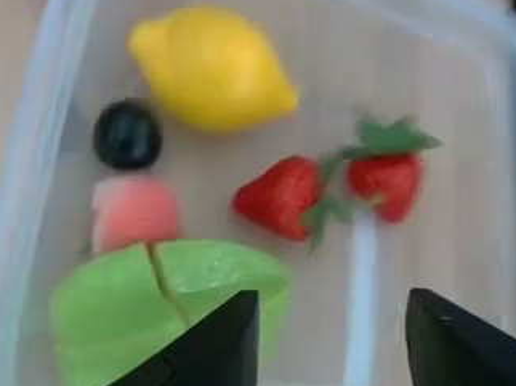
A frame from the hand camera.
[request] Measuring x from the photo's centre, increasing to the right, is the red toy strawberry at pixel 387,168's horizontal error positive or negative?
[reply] positive
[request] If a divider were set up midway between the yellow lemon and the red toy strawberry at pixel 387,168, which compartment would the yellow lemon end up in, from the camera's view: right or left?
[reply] left
